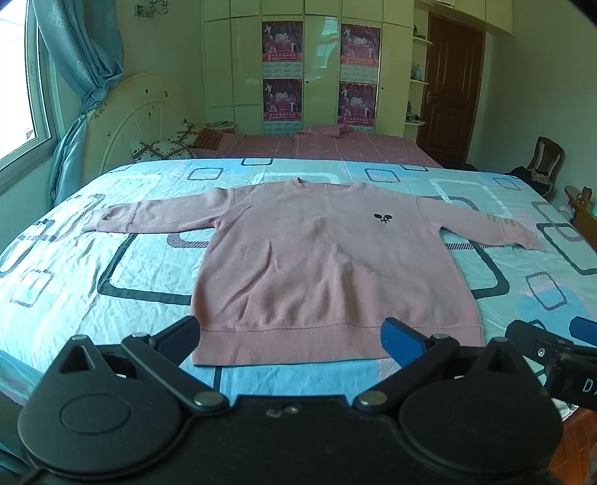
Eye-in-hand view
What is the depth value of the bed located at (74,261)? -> 462 millimeters
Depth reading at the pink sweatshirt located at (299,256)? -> 506 millimeters
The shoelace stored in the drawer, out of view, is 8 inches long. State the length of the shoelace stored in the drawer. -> The shoelace is 8 inches long.
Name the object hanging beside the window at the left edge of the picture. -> It is a blue curtain.
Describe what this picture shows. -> A pink sweatshirt lies spread out on a patterned bed in a bedroom, with a black gripper in the foreground and cupboards and a brown door behind.
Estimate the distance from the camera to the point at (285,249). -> 526 millimeters
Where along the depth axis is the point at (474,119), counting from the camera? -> 2758 millimeters
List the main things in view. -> Sweatshirt, bed, curtain, window, cupboards, posters, door, chair, gripper
